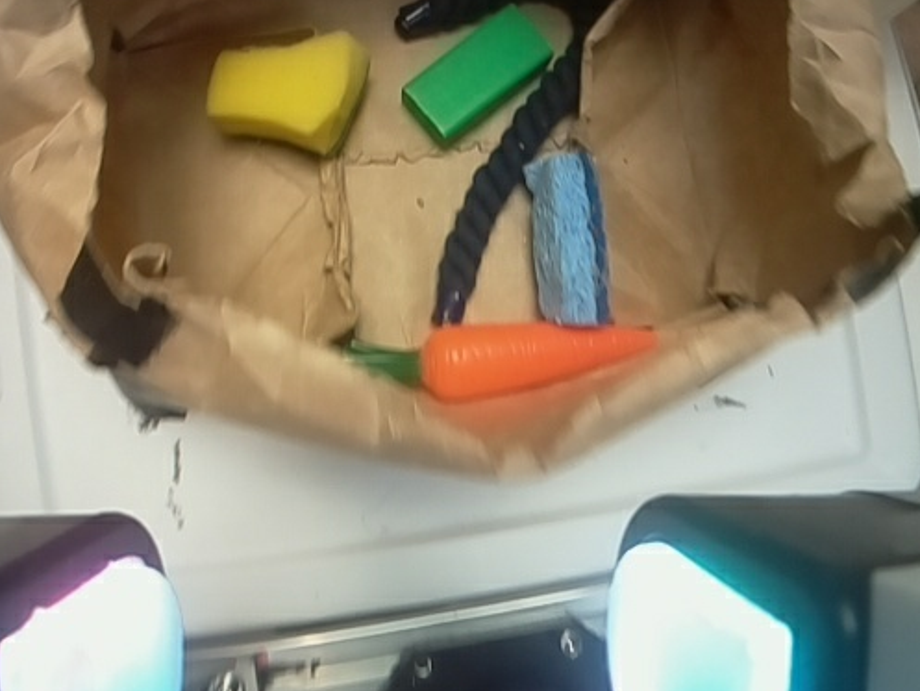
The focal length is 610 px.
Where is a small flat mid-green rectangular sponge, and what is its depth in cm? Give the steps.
Position in the image: (478, 73)
Opposite edges: (420, 122), (538, 26)
Apparent span = √((538 − 420)² + (122 − 26)²) = 152 px
Physical span ≈ 6.5 cm
Distance = focal length × physical span / apparent span = 610 × 6.5 / 152 = 26.1 cm
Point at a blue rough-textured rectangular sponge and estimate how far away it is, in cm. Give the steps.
Position in the image: (567, 241)
Opposite edges: (559, 151), (577, 324)
Apparent span = √((577 − 559)² + (324 − 151)²) = 174 px
Physical span ≈ 6.7 cm
Distance = focal length × physical span / apparent span = 610 × 6.7 / 174 = 23.5 cm
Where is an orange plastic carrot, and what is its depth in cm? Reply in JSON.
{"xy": [530, 360], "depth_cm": 23.4}
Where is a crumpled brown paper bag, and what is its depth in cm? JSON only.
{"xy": [273, 376], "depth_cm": 13.8}
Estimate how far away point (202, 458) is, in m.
0.260
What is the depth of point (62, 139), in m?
0.155
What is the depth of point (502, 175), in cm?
25.5
